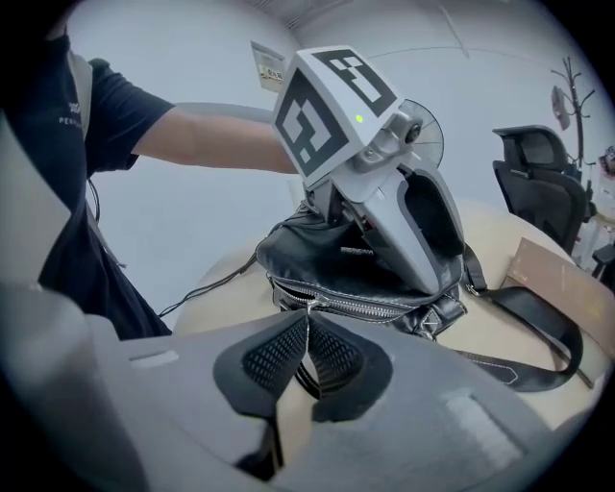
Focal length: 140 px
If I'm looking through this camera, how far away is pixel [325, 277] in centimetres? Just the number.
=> 13.3
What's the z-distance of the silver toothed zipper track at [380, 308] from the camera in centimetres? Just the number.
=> 10.2
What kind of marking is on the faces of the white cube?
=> The cube's faces carry black-and-white square patterns that look like fiducial markers.
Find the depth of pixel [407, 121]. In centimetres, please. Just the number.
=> 8.0
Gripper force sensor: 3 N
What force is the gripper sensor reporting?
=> 3 N
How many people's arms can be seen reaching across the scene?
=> One arm is reaching across the scene.
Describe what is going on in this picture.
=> A person in a dark T-shirt is reaching toward a grey hand-held device topped with a marker cube, which is resting against a black bag on a pale table. A gripper's dark textured fingers are in the foreground. Behind the table are a plain white wall, a black chair and a coat stand.
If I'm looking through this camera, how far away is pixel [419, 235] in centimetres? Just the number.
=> 11.0
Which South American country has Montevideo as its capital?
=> Uruguay
